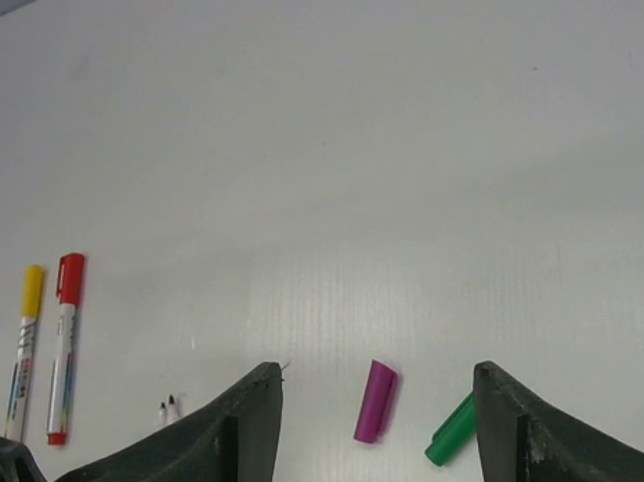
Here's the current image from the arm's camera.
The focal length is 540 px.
Operator: When shrinking the frame from the right edge only, which survives the crop longest, the dark red cap at pixel (69, 287) or the purple cap at pixel (382, 377)?
Robot: the dark red cap
Operator: Someone says the dark red cap at pixel (69, 287) is farther from the camera than the green cap at pixel (459, 427). Are they right?
Robot: yes
Operator: If this picture were rotated 180 degrees, would the purple cap at pixel (382, 377) end up to the right or left of the yellow cap at pixel (32, 292)?
Robot: left
Operator: Cutting a taut straight cable from the camera to each object, which object, the dark red cap at pixel (69, 287) or the green cap at pixel (459, 427), gets the longer cable?
Robot: the dark red cap
Operator: In image pixels, stepping by dx = x of the dark red cap at pixel (69, 287) minus x of the green cap at pixel (459, 427) moves you which way, right or left?
Robot: left
